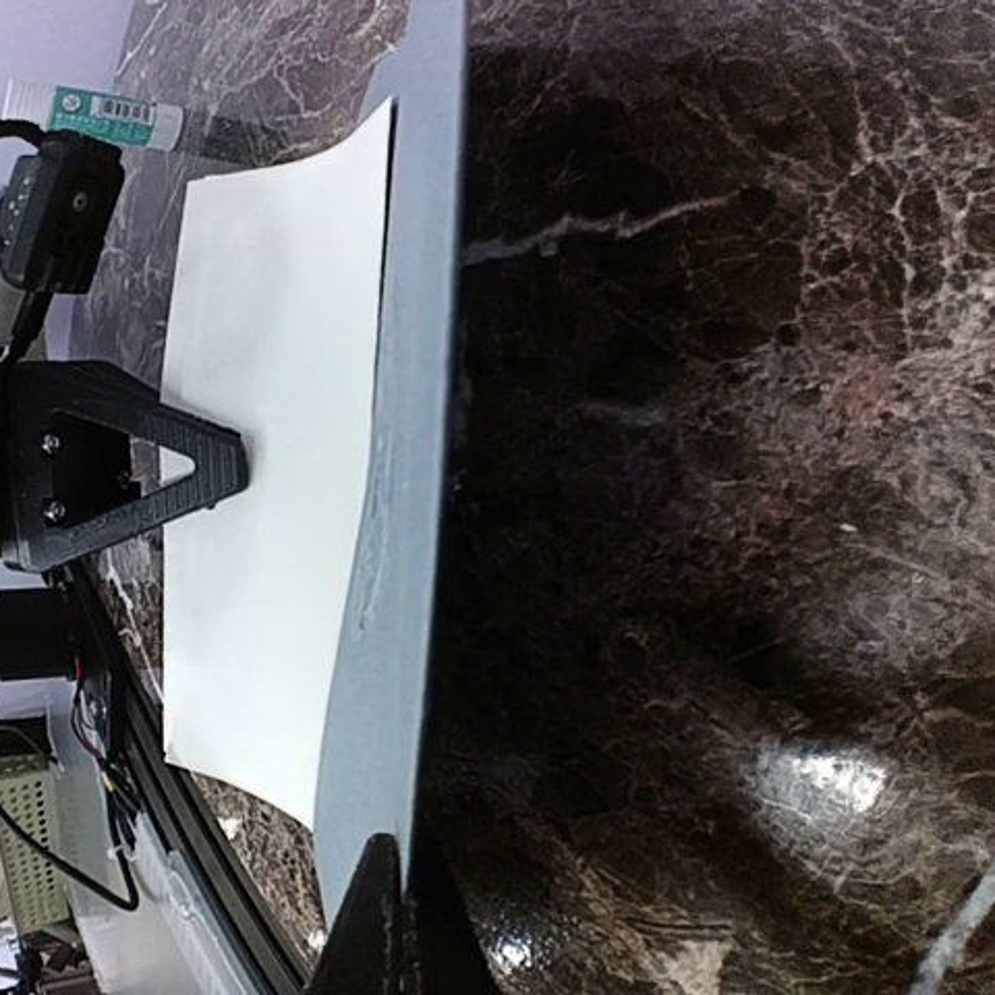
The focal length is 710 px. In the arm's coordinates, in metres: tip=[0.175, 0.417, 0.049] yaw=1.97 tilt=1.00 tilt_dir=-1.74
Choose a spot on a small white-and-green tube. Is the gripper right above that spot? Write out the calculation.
Small white-and-green tube: at (117, 119)
Going straight down, the gripper lands at: (582, 790)
Gap right in the image ≈ -0.227 m
Gap up in the image ≈ 0.238 m
Image right, in the arm's axes = (cos(yaw), sin(yaw)) = (cos(1.97), sin(1.97)) = (-0.389, 0.921)
Image up, in the arm's axes = (-sin(yaw), cos(yaw)) = (-0.921, -0.389)
Move = gap right × image right + gap up × image up = -0.227 × (-0.389, 0.921) + 0.238 × (-0.921, -0.389) = (-0.131, -0.302) m
Target = tip + move = (0.175, 0.417) + (-0.131, -0.302) = (0.044, 0.115) m
Distance to move = √((-0.131)² + (-0.302)²) = 0.329 m
Lined up (within 0.02 m)? 0.329 ≥ 0.02, so no
